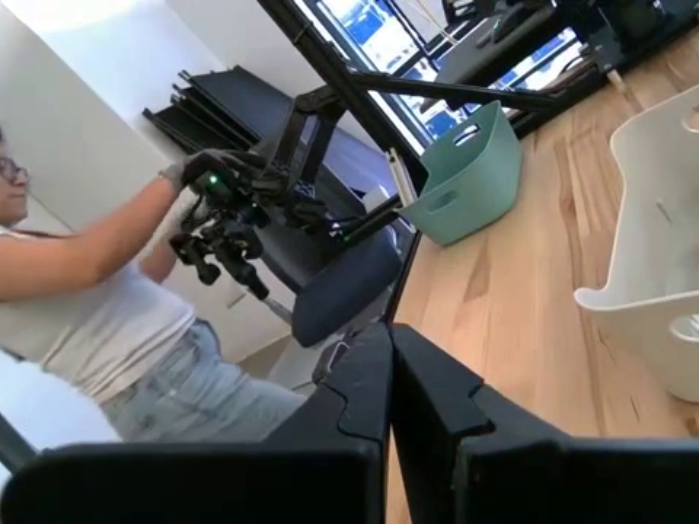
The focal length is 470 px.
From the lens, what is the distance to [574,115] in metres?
0.63

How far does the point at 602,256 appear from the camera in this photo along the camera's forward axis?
0.38m

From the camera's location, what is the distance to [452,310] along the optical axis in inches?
18.91

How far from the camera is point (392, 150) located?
77.9cm

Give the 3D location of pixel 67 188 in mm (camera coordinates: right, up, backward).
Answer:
(-1908, 498, -3188)

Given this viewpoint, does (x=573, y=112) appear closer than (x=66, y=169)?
Yes

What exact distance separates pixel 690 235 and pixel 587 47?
48.0 cm

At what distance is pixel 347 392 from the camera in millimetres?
71

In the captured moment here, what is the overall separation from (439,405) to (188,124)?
10.456 feet

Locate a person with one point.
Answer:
[47, 277]

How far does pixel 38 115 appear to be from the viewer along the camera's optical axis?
115.51 inches

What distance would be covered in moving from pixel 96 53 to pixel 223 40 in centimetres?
76.4

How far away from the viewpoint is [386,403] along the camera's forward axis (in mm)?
69

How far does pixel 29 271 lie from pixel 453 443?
2.766ft

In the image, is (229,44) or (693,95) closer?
(693,95)

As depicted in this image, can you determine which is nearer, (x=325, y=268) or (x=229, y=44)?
(x=325, y=268)

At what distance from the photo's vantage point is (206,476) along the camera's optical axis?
0.04 metres

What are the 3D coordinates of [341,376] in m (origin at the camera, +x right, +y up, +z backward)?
(-0.001, -0.019, -0.078)
